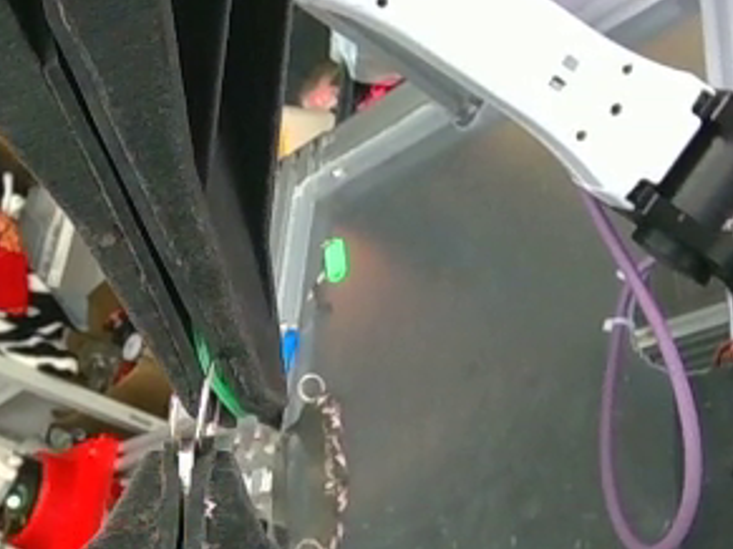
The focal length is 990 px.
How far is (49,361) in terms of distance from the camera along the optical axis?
205.1 centimetres

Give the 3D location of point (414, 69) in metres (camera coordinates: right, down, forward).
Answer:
(0.038, -0.172, 0.855)

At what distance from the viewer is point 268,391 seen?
152 mm

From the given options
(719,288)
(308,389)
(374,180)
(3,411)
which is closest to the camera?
(719,288)

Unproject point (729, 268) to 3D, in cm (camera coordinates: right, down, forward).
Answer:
(17.9, -0.2, 51.9)

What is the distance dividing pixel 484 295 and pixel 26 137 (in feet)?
2.13

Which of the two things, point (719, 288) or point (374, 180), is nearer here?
point (719, 288)

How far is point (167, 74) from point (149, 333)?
0.132 feet

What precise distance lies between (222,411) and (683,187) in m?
0.37

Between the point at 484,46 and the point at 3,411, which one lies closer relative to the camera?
the point at 484,46

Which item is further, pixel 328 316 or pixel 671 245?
pixel 328 316

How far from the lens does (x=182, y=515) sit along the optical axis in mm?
108

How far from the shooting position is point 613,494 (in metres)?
0.60

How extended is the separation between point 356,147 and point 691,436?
20.78 inches

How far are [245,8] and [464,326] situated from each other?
611 millimetres

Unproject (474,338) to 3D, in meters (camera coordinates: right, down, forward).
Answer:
(0.079, 0.049, 0.754)

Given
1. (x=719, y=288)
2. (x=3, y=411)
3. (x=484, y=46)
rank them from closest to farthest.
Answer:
(x=484, y=46), (x=719, y=288), (x=3, y=411)

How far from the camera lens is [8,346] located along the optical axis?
6.558ft

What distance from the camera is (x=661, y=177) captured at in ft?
1.59

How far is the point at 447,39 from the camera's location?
0.48m

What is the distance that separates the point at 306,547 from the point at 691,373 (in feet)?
1.11

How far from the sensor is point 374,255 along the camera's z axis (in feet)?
2.96

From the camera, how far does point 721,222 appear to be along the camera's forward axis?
48.7 cm
